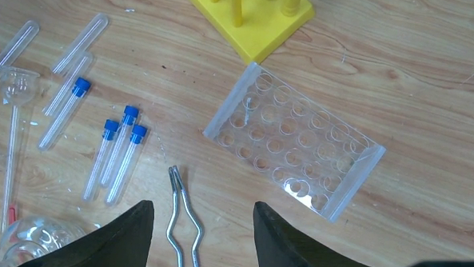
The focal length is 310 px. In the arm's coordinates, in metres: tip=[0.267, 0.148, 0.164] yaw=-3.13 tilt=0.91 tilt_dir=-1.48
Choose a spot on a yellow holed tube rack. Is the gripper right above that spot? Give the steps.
Yellow holed tube rack: pixel (256, 12)
Spot straight below the gripper: (224, 194)
Gap right in the picture ≈ 0.031 m
Gap up in the picture ≈ 0.167 m
Picture right, in the arm's axes = (cos(yaw), sin(yaw)) = (cos(-3.13), sin(-3.13)) = (-1.000, -0.012)
Picture up, in the arm's axes = (-sin(yaw), cos(yaw)) = (0.012, -1.000)
Move = gap right × picture right + gap up × picture up = 0.031 × (-1.000, -0.012) + 0.167 × (0.012, -1.000) = (-0.029, -0.167) m
Target = tip + move = (0.267, 0.148) + (-0.029, -0.167) = (0.238, -0.019) m
Distance to move = √((-0.029)² + (-0.167)²) = 0.169 m
Lined up (within 0.02 m)? 0.169 ≥ 0.02, so no
